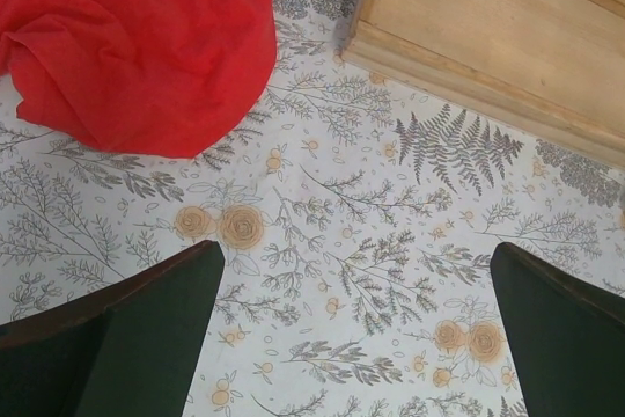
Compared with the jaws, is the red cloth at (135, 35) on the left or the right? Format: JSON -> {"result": "left"}
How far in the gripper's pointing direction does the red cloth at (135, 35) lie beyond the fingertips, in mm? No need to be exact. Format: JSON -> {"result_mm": 255}
